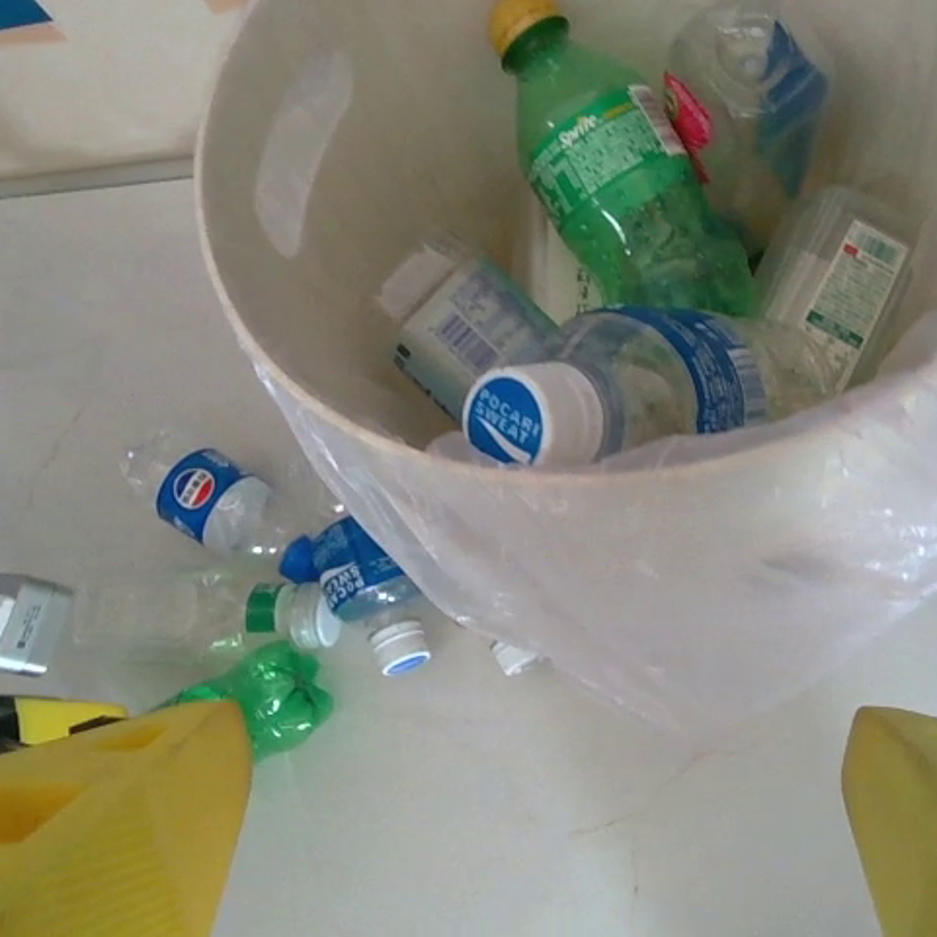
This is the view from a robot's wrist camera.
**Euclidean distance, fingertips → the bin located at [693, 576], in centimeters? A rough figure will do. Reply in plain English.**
The Euclidean distance from the gripper fingertips to the bin located at [693, 576] is 9 cm.

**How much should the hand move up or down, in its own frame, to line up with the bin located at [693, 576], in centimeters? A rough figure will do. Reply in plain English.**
The gripper's vertical error to the bin located at [693, 576], expressed in its own frame, is 3 cm down.

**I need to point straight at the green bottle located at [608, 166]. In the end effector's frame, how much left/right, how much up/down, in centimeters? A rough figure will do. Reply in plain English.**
The in-plane displacement from the gripper axis to the green bottle located at [608, 166] amounts to 2 cm right and 4 cm up.

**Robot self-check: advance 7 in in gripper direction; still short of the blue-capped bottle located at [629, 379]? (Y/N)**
N

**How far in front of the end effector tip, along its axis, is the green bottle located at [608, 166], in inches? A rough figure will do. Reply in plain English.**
The axial distance from the jaws to the green bottle located at [608, 166] is 10 in.

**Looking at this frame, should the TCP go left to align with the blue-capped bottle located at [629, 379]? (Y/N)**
N

